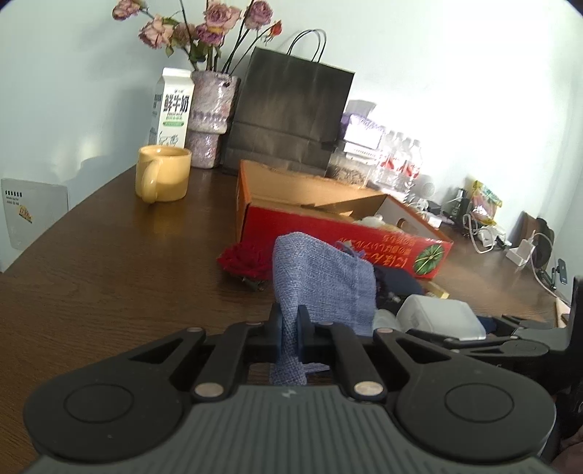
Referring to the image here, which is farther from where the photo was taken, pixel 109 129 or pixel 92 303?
pixel 109 129

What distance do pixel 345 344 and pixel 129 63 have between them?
0.857 metres

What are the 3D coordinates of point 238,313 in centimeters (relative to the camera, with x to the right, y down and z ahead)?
(-4.8, 6.5, 24.6)

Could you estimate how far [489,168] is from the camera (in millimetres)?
838

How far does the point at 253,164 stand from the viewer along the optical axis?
0.485m

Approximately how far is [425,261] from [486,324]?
0.545 feet

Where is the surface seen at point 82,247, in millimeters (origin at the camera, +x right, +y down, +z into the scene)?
(-244, 4, 252)

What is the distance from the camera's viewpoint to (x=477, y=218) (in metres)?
0.872

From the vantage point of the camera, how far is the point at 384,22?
0.570m

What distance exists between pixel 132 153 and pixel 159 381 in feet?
2.676

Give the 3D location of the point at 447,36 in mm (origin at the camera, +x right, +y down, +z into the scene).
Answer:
(521, -684, 586)

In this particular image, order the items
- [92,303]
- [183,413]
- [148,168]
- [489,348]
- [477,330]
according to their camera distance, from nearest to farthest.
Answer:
[183,413], [489,348], [92,303], [477,330], [148,168]

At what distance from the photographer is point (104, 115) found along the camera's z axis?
1.983 ft

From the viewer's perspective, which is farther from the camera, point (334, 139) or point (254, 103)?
point (334, 139)

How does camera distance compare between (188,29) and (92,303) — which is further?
(188,29)

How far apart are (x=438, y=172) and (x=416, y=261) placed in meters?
0.616

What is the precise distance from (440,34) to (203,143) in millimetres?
825

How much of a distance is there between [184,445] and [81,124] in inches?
36.76

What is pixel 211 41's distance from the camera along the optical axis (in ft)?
1.420

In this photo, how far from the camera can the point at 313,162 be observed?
0.656 metres

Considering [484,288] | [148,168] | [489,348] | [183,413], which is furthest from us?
[484,288]

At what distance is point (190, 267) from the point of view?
28.5 centimetres

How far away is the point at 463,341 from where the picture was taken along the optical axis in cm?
16.3
